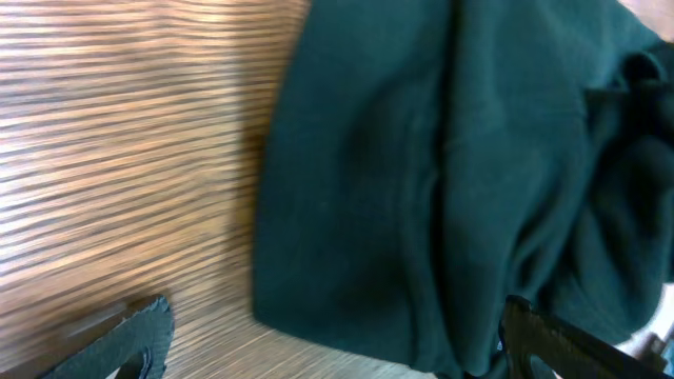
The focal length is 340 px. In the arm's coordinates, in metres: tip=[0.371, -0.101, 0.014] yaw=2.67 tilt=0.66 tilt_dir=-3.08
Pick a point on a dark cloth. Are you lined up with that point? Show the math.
Dark cloth: at (469, 172)
Going straight down, the gripper lands at: (290, 278)
Offset right in the image ≈ 0.067 m
Offset up in the image ≈ 0.036 m
Image right, in the arm's axes = (cos(yaw), sin(yaw)) = (cos(2.67), sin(2.67)) = (-0.891, 0.454)
Image up, in the arm's axes = (-sin(yaw), cos(yaw)) = (-0.454, -0.891)
Move = offset right · image right + offset up · image up = 0.067 · (-0.891, 0.454) + 0.036 · (-0.454, -0.891) = (-0.076, -0.002) m
Goal = tip + move = (0.371, -0.101) + (-0.076, -0.002) = (0.295, -0.103) m
Distance to move = √((-0.076)² + (-0.002)²) = 0.076 m
Lined up (within 0.02 m)? 0.076 ≥ 0.02, so no
